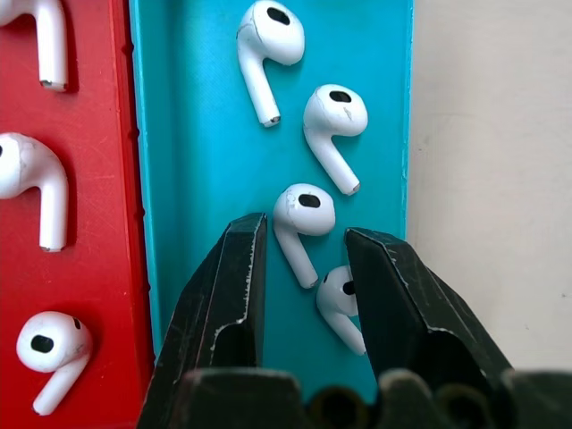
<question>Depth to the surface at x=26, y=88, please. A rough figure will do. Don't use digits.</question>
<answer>nine centimetres</answer>
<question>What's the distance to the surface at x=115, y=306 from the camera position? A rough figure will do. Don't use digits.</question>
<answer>ten centimetres</answer>
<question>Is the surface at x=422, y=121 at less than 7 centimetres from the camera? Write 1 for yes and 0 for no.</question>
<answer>0</answer>
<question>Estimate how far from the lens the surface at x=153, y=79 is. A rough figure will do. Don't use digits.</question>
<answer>nine centimetres</answer>
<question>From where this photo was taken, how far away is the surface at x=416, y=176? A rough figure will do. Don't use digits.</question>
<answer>eleven centimetres</answer>
